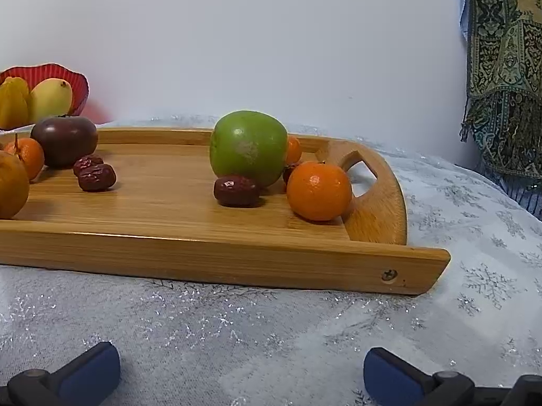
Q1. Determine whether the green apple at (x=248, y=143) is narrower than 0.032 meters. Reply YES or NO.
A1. NO

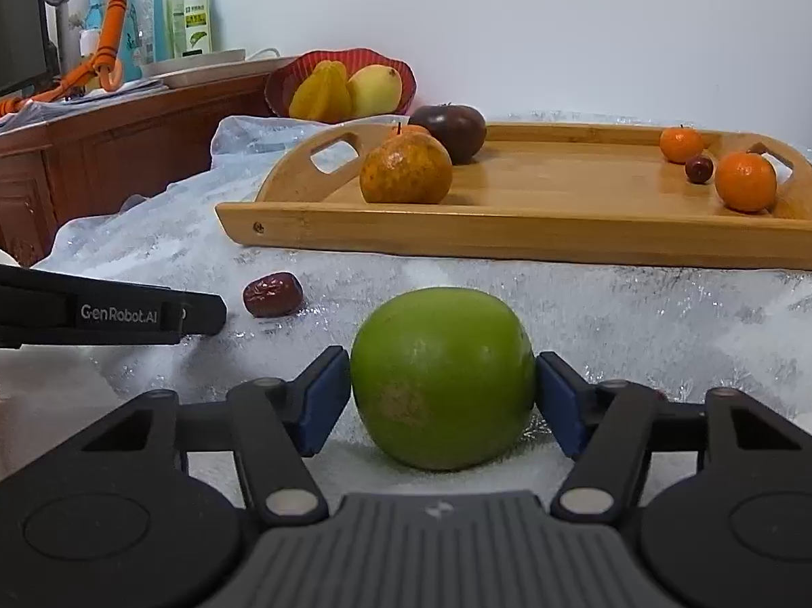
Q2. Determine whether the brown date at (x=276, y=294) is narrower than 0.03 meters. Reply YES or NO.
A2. YES

